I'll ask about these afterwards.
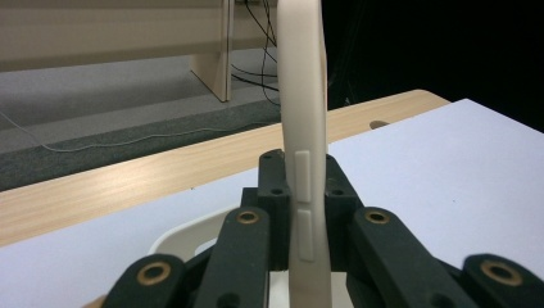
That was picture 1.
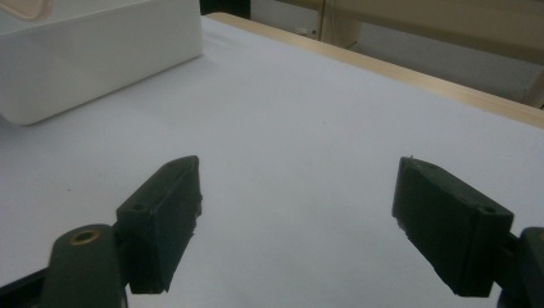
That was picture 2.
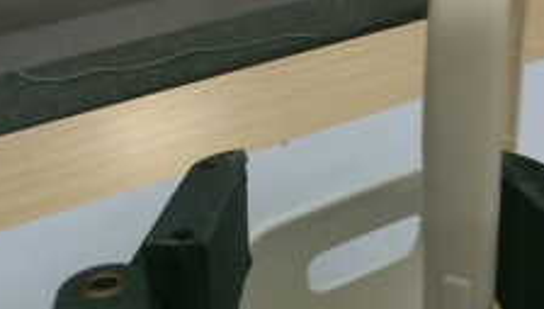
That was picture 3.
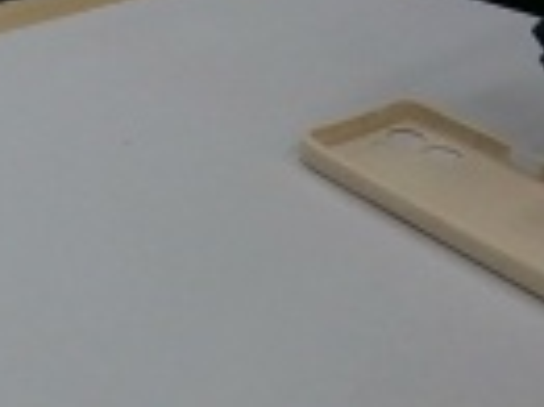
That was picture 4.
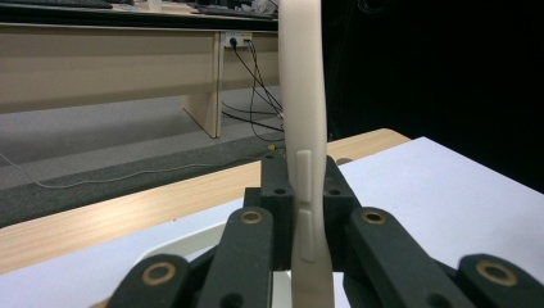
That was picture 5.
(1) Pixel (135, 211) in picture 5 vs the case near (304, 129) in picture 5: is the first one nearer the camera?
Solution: no
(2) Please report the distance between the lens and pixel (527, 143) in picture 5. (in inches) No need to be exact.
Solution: The camera is 36 in from pixel (527, 143) in picture 5.
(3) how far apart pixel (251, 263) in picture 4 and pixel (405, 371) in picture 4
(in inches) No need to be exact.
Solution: I get 3 in.
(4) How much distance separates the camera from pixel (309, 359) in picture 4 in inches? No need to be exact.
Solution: Approximately 12 in.
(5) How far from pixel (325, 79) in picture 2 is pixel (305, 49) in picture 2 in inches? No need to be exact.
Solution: About 6 in.
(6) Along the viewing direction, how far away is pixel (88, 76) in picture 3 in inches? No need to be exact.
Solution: About 56 in.
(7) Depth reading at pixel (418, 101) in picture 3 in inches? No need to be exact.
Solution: Around 12 in.
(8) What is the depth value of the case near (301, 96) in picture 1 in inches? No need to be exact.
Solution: 3 in from the camera.
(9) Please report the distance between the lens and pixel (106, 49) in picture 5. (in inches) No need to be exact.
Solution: Roughly 49 in from the viewpoint.
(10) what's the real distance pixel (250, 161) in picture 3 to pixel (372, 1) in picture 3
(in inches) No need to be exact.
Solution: Roughly 56 in.
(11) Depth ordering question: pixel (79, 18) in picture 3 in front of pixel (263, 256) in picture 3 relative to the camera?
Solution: no
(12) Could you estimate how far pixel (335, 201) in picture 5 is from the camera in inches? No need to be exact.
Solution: Somewhere near 3 in.
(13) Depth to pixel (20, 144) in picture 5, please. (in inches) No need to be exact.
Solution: That's 60 in.
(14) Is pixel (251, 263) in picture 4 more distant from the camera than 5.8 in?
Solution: yes
